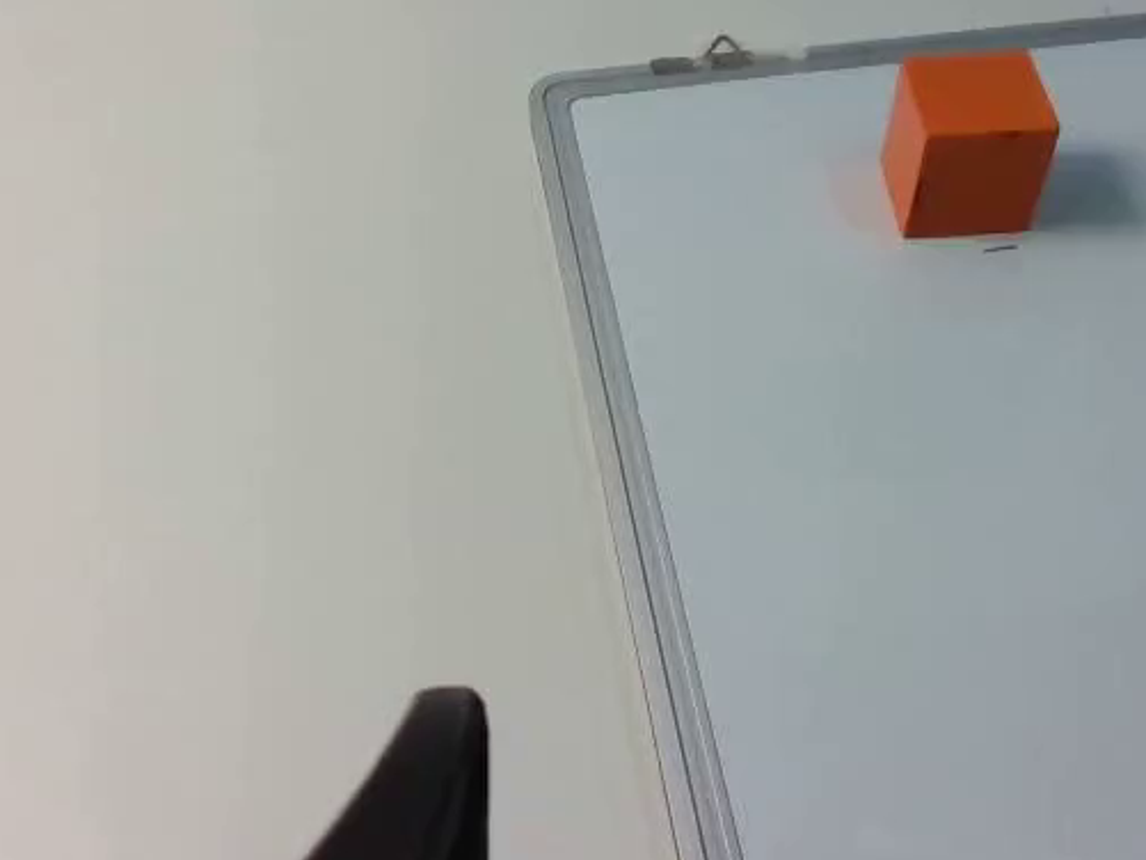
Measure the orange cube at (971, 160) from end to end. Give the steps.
Physical span ~ 6.8 cm
Edge pixels: (966, 56), (975, 234)
Apparent span = sqrt((975 - 966)**2 + (234 - 56)**2) = 178 px
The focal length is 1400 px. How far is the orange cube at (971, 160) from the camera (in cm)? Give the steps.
Depth = focal length * physical span / apparent span = 1400 * 6.8 / 178 = 53.5 cm
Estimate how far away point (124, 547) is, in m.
0.471
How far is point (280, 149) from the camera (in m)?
0.609
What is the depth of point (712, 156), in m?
0.594
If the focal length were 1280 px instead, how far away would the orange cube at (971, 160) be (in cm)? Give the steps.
Depth = focal length * physical span / apparent span = 1280 * 6.8 / 178 = 48.9 cm
